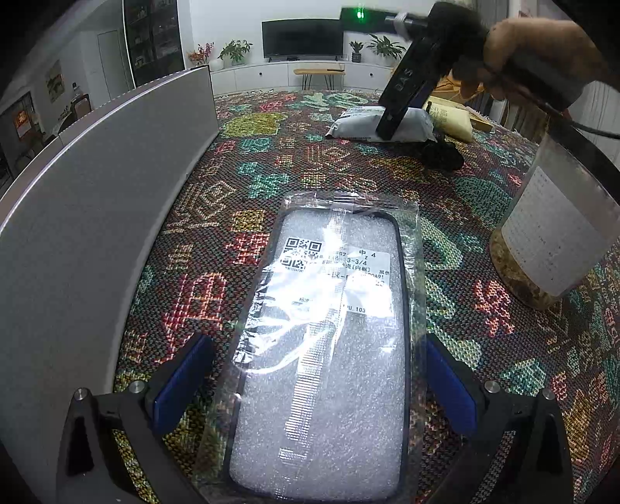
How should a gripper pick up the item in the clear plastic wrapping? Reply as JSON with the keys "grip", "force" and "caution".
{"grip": "close on both long side edges", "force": "gentle", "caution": "the loose plastic may slip or crumple, so check the hold before lifting"}

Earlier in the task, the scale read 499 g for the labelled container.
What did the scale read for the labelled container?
499 g

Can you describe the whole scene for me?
A gripper with blue pads is around a flat, rounded rectangular item in clear plastic, lying on a colourful patterned cloth. A clear container with a pale label stands to the right, and a hand holds a black device with a green light above it. Further back are some packets, and beyond them a white cabinet with a dark screen and plants.

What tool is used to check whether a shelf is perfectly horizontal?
A spirit level

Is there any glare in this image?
Yes, bright reflections on the clear plastic wrapping wash out parts of the surface beneath it.

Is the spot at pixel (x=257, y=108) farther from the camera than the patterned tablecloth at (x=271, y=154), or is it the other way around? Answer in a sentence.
The spot at pixel (x=257, y=108) is deeper.

